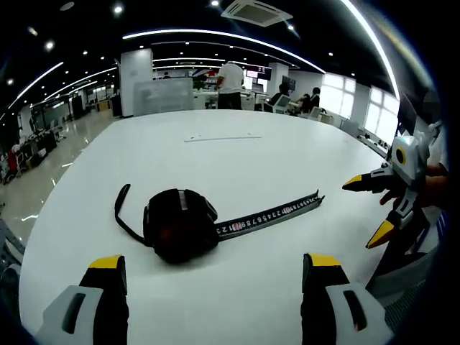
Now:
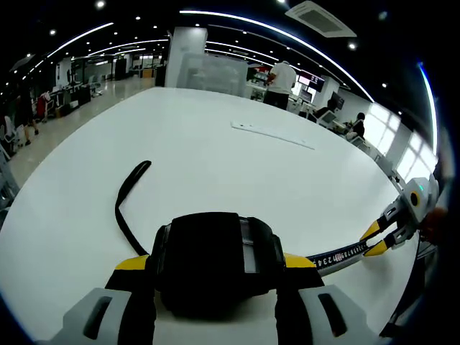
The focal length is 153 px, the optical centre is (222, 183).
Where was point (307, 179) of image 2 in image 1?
[251, 163]
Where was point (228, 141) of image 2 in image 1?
[183, 153]
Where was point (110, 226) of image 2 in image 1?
[115, 230]
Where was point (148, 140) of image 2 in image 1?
[124, 169]
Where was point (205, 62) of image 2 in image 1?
[156, 82]
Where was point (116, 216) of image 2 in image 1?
[118, 222]
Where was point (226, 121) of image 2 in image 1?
[180, 137]
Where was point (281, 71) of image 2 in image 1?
[228, 72]
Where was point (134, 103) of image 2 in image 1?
[103, 141]
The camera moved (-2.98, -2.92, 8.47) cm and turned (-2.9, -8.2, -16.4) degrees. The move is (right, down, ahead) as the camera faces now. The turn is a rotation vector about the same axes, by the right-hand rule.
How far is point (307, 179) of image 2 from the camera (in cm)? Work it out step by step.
Match in image 1: (251, 163)
Lens distortion: too large to triangulate
Estimated depth ~ 26.4 cm
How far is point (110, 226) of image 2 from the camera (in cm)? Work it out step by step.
Match in image 1: (115, 230)
Lens distortion: too large to triangulate
Estimated depth ~ 12.7 cm
